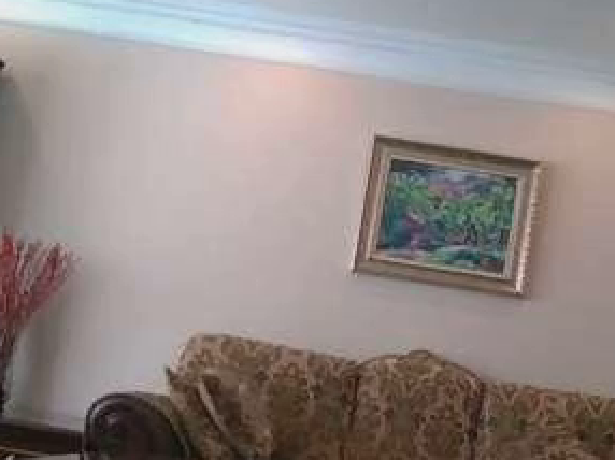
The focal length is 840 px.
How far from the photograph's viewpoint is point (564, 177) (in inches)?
150.82

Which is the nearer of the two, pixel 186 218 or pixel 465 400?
pixel 465 400

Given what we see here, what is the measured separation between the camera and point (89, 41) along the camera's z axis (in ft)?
13.717

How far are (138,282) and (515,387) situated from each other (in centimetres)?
174.2

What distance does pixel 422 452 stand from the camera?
10.848ft

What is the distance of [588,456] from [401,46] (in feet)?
6.731

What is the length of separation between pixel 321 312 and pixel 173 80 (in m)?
1.291

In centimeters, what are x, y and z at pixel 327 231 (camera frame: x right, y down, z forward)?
(10.0, 1.0, 388.0)

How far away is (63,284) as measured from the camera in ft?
12.889

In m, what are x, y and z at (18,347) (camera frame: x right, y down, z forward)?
(-1.282, 0.532, 3.876)

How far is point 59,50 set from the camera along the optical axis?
418.4cm

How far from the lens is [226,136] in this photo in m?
4.021

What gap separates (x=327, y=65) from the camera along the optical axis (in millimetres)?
4056

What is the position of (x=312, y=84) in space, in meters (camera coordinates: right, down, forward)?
(0.036, -0.665, 4.041)

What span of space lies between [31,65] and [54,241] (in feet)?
2.783

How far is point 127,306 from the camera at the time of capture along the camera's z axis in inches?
152.89

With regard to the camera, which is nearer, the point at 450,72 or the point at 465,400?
the point at 465,400

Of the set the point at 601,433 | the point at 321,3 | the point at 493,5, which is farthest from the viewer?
the point at 321,3

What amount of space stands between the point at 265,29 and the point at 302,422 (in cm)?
185.9

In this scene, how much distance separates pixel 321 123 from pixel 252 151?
1.121ft

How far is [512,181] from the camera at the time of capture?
384.0 cm

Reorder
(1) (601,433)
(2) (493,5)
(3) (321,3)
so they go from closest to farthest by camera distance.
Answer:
(1) (601,433)
(2) (493,5)
(3) (321,3)

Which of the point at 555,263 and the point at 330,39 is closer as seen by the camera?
the point at 555,263
